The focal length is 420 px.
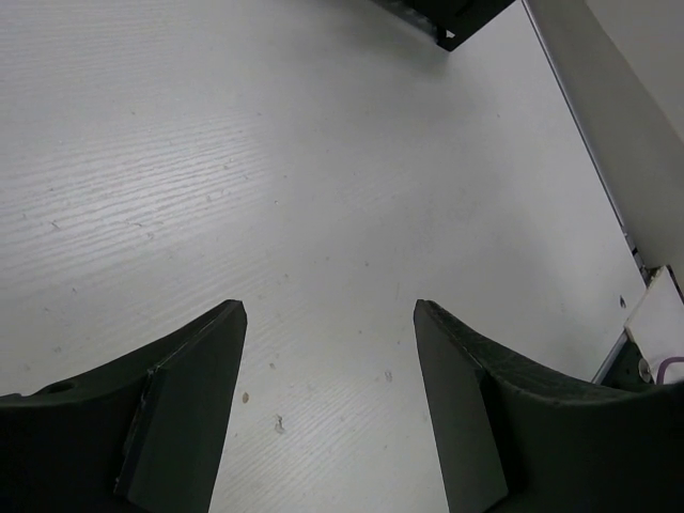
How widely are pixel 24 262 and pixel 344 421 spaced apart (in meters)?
0.20

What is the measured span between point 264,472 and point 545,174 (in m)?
0.45

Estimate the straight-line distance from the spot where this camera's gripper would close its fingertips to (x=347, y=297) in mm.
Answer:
150

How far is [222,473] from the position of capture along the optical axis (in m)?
0.23

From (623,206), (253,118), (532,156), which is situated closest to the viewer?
(253,118)

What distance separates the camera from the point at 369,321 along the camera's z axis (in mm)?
306

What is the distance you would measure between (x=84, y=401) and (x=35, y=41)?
245mm

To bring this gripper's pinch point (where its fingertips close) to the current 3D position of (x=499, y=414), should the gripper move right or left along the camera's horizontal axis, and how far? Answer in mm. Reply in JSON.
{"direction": "right", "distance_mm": 31}

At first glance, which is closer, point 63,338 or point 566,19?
point 63,338

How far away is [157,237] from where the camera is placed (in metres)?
0.23

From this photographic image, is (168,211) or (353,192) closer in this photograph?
(168,211)

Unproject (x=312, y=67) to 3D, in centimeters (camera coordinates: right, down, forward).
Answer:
(-2.5, -15.2, 32.6)

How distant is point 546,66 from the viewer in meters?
0.56

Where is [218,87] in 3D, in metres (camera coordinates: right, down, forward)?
(-0.084, -0.117, 0.276)

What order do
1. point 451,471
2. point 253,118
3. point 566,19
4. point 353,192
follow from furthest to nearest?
point 566,19 > point 353,192 > point 253,118 > point 451,471

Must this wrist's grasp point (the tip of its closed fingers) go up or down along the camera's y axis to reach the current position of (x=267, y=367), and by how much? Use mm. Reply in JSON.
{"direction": "down", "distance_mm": 48}

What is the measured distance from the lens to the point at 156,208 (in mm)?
238

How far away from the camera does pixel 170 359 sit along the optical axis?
0.09m

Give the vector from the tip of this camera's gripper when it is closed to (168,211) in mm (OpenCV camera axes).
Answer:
(-97, -46, 92)

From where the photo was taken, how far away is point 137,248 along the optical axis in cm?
22.8

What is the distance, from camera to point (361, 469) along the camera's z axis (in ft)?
0.91

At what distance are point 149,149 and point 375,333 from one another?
192 mm

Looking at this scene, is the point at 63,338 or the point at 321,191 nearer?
the point at 63,338

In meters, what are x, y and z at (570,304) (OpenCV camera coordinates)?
(0.253, 0.047, 0.466)

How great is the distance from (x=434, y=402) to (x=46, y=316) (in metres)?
0.19

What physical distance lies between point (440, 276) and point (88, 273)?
25.8 centimetres

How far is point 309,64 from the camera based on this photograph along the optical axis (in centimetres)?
32.5
